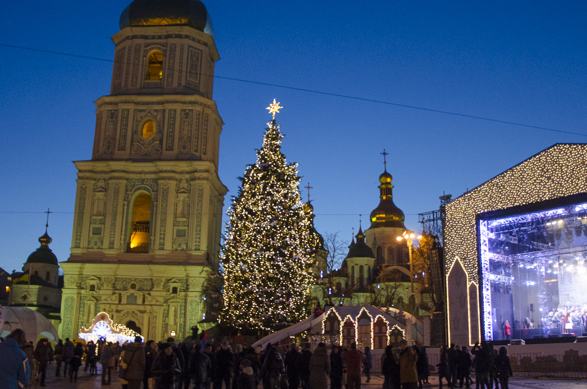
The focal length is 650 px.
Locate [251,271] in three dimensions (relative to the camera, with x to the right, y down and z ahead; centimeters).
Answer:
(-194, 353, 3010)

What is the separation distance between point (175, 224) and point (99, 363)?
9.61 meters

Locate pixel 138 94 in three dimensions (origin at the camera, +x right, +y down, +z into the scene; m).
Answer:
(-10.28, -6.69, 43.28)

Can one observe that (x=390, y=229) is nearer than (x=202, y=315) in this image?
No

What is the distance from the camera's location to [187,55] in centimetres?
4431

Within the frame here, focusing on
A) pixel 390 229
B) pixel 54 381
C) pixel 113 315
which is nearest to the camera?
pixel 54 381

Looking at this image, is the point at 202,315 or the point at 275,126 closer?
the point at 275,126

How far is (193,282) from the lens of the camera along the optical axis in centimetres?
4015

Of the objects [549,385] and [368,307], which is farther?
[368,307]

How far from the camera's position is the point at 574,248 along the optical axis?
23631mm

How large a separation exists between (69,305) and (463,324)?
24929 mm

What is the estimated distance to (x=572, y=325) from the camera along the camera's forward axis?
913 inches

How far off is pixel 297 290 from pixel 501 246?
9498mm

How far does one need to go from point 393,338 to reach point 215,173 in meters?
21.7

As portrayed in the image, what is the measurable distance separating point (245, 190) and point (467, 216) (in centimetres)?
1058

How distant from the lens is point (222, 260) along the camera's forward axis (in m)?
31.7

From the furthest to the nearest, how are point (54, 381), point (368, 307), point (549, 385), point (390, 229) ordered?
point (390, 229) > point (368, 307) > point (54, 381) > point (549, 385)

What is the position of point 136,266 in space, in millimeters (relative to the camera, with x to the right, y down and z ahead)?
(-9696, 4414, 40559)

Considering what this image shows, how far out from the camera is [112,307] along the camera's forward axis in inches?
1583

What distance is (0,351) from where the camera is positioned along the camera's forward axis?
6.99 m

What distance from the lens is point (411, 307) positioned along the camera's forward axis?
47189 mm

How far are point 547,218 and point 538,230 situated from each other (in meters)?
0.68

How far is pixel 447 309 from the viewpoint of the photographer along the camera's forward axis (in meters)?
27.7
